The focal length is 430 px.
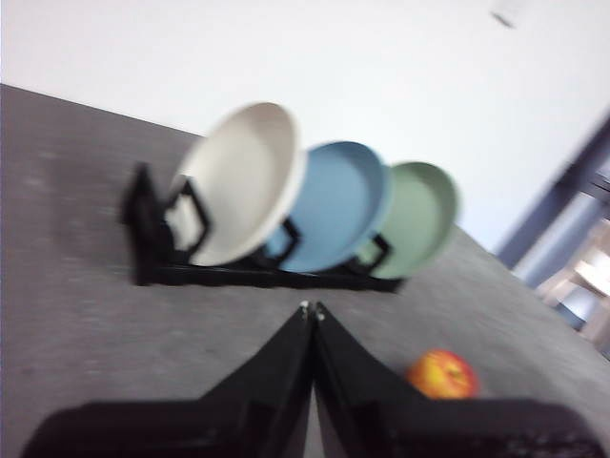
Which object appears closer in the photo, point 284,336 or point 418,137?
point 284,336

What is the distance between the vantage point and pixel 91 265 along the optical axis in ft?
1.412

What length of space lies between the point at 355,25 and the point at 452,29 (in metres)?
0.252

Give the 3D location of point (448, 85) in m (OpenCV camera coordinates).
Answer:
(0.336, -0.356, 1.072)

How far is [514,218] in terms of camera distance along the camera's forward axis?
65.32 inches

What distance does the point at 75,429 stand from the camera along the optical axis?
0.174ft

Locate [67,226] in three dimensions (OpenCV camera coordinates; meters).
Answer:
(-0.259, -0.003, 0.461)

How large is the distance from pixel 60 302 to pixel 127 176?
0.865 feet

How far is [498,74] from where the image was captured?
1.123 metres

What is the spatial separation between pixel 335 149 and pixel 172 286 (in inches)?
11.18

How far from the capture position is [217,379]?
0.389 meters

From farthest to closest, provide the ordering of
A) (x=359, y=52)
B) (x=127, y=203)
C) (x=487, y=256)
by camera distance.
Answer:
(x=487, y=256) > (x=359, y=52) > (x=127, y=203)

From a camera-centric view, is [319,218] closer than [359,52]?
Yes

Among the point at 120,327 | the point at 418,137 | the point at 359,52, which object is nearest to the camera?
the point at 120,327

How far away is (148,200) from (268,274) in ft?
0.516

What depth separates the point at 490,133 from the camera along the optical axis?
4.129ft

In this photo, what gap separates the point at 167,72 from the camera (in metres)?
0.762

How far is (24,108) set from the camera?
62.3 centimetres

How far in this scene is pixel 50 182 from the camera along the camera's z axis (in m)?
0.511

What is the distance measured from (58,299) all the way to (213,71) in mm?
548

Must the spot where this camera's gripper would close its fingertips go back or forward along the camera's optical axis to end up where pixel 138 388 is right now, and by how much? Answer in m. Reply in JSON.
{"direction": "forward", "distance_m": 0.214}

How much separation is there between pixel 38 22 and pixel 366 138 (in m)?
0.695

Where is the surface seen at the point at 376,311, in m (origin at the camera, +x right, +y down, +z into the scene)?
(0.089, 0.114, 0.601)

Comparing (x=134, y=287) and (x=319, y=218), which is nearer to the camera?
(x=134, y=287)

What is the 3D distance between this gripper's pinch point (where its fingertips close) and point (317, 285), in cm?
44.5

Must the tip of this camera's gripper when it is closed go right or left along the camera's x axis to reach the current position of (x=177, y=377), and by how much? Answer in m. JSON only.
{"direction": "left", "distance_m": 0.115}

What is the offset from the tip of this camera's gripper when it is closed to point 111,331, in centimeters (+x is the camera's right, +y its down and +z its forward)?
(-17.5, 6.2, 24.6)
